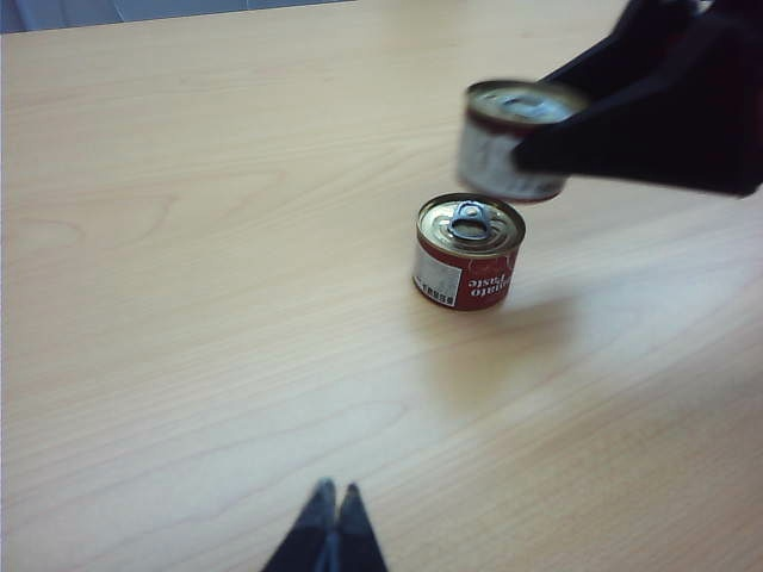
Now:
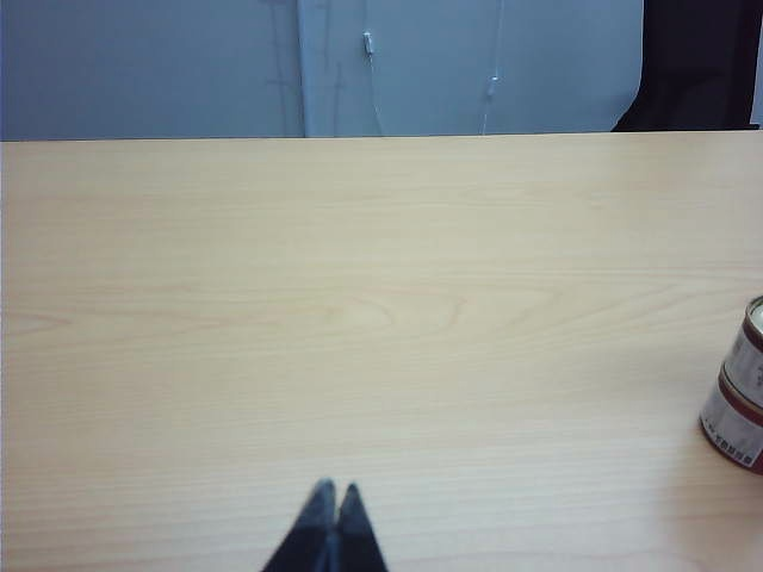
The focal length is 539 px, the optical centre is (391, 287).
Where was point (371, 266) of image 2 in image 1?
[58, 176]
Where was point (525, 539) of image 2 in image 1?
[230, 435]
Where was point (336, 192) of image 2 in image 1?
[15, 94]
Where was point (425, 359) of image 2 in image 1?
[123, 272]
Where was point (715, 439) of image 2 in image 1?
[423, 287]
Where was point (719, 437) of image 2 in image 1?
[425, 285]
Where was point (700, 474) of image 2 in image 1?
[409, 324]
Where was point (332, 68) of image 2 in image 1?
out of view
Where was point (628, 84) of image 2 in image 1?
out of view
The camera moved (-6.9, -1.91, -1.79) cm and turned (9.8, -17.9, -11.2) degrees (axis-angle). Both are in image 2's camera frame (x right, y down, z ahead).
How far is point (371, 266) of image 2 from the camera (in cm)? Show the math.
Match in image 1: (58, 176)
Lens distortion: small
Corrected for the turn = (58, 176) rotated by (-9.8, 17.9, 11.2) degrees = (278, 239)
Disparity in x = 278 - 371 = -93 px
Pixels from centre = 278 - 391 = -113 px
Depth = (focal length × move right - pixels from centre × move ahead) / disparity = (539 × (-6.9) - (-113) × (-1.79)) / (-93) = (-3719.1 - 202.27) / (-93) = -3921.37 / (-93) = 42.2 cm
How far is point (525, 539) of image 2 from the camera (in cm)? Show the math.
Match in image 1: (230, 435)
Lens distortion: small
Corrected for the turn = (230, 435) rotated by (-9.8, 17.9, 11.2) degrees = (364, 511)
Disparity in x = 364 - 525 = -161 px
Pixels from centre = 364 - 391 = -27 px
Depth = (focal length × move right - pixels from centre × move ahead) / disparity = (539 × (-6.9) - (-27) × (-1.79)) / (-161) = (-3719.1 - 48.33) / (-161) = -3767.43 / (-161) = 23.4 cm
